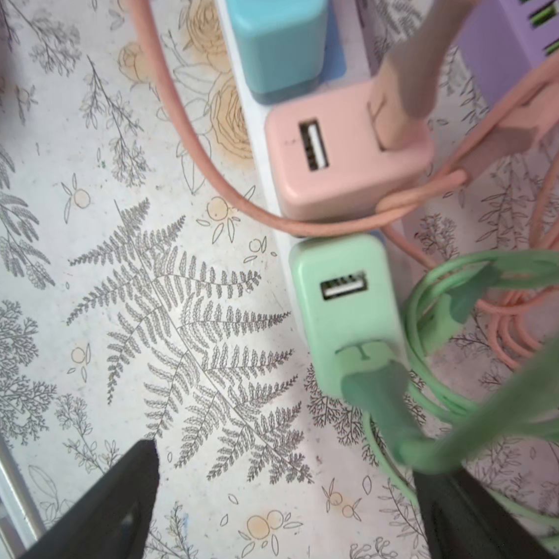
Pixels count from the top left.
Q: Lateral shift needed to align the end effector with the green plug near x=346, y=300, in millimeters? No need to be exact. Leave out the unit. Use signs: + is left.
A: -17
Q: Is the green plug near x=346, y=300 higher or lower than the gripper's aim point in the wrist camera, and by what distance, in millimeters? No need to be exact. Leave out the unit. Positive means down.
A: -41
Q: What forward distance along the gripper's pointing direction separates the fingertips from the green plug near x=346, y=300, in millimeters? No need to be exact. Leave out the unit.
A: 15
